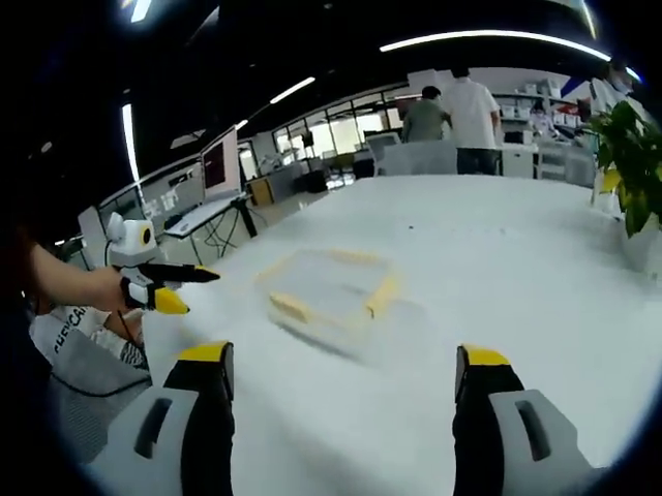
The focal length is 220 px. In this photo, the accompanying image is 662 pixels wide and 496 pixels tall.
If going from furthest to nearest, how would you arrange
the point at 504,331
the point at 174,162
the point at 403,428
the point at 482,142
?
the point at 174,162, the point at 482,142, the point at 504,331, the point at 403,428

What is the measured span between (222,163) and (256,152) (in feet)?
17.923

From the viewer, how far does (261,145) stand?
17.215ft

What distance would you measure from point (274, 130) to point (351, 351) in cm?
645.8

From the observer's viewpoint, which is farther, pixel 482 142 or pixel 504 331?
pixel 482 142

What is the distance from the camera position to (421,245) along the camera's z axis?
0.410 metres

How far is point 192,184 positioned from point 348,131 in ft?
13.222

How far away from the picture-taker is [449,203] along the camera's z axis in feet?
1.884

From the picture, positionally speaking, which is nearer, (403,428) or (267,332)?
(403,428)

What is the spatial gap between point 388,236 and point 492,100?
234.7cm

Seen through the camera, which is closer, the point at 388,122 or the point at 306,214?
the point at 306,214

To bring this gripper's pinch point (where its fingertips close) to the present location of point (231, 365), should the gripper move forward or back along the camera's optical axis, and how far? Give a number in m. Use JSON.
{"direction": "back", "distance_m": 0.037}

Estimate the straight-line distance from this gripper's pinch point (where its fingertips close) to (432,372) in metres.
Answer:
0.123

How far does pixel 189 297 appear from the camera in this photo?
0.450m

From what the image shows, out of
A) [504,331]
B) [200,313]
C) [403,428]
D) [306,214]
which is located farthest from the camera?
[306,214]

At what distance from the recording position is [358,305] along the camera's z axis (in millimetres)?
309

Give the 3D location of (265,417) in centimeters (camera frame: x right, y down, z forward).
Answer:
(-7.9, 17.8, 17.5)

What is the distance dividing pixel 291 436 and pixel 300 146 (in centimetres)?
598.0

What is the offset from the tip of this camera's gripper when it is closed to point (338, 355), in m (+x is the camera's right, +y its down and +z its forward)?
(-0.012, 0.067, 0.110)

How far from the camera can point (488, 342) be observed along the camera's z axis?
7.46 inches

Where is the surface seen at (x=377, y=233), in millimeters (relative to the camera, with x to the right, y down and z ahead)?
(87, -44, 507)

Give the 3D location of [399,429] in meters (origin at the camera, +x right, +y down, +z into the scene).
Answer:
(0.053, 0.158, 0.143)

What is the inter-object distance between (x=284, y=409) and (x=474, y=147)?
8.150 feet

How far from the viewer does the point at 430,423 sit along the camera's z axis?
138 mm

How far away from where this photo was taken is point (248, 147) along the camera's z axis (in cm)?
506.2

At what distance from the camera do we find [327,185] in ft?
15.619

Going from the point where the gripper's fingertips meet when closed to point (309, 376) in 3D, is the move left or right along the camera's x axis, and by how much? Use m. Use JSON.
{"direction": "left", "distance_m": 0.045}
